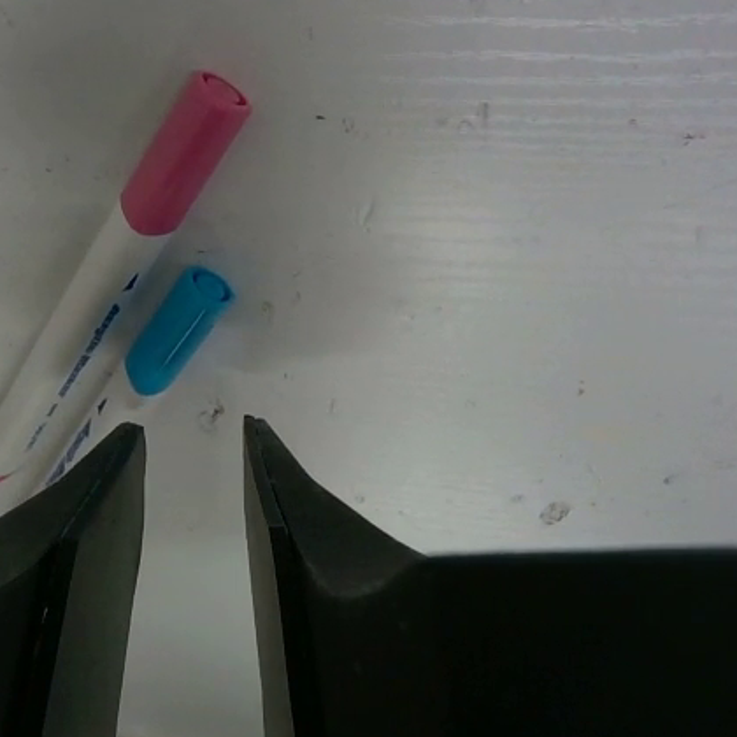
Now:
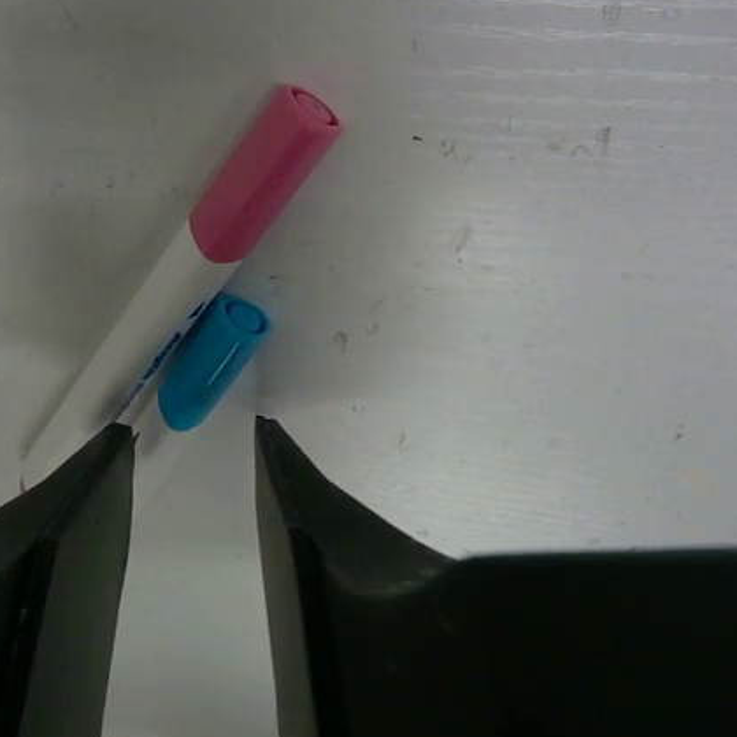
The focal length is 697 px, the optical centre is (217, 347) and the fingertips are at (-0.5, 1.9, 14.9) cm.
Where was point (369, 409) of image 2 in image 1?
[299, 376]
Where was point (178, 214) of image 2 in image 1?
[110, 194]
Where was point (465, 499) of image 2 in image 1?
[396, 461]
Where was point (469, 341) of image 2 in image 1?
[384, 307]
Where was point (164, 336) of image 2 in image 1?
[102, 308]
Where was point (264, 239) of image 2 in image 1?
[189, 214]
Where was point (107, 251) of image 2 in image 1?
[49, 231]
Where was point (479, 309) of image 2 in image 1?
[390, 276]
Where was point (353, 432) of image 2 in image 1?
[286, 399]
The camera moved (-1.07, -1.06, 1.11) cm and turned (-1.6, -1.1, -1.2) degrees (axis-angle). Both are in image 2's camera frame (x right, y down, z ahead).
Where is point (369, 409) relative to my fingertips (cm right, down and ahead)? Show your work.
Match in image 1: (299, 376)
Lens distortion: small
Corrected for the turn = (299, 376) rotated by (1.6, 1.1, 1.2) degrees = (312, 358)
Shift in x = 312 − 369 = -57 px
Pixels from centre = 312 − 217 = 95 px
Depth = (focal length × move right − pixels from centre × move ahead) / shift = (697 × (-1.07) − 95 × 1.11) / (-57) = (-745.79 − 105.45) / (-57) = -851.24 / (-57) = 14.9 cm
Right of the camera = (x − centre x) × depth / focal length = (369 − 217) × 14.9 / 697 = 3.2 cm
Down from the camera = (y − centre y) × depth / focal length = (409 − 347) × 14.9 / 697 = 1.3 cm
From the fingertips = (right, down, depth) − fingertips = (3.2, 1.3, 14.9) − (-0.5, 1.9, 14.9) = (3.7, -0.6, 0.0) cm
Between the fingers? maybe
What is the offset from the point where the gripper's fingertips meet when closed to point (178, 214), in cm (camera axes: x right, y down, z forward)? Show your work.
Match in image 1: (110, 194)
Lens distortion: small
Corrected for the turn = (110, 194) rotated by (1.6, 1.1, 1.2) degrees = (126, 172)
Shift in x = 126 − 178 = -52 px
Pixels from centre = 126 − 217 = -91 px
Depth = (focal length × move right − pixels from centre × move ahead) / shift = (697 × (-1.07) − (-91) × 1.11) / (-52) = (-745.79 − (-101.01)) / (-52) = -644.78 / (-52) = 12.4 cm
Right of the camera = (x − centre x) × depth / focal length = (178 − 217) × 12.4 / 697 = -0.7 cm
Down from the camera = (y − centre y) × depth / focal length = (214 − 347) × 12.4 / 697 = -2.4 cm
From the fingertips = (right, down, depth) − fingertips = (-0.7, -2.4, 12.4) − (-0.5, 1.9, 14.9) = (-0.2, -4.3, -2.5) cm
Between the fingers? no
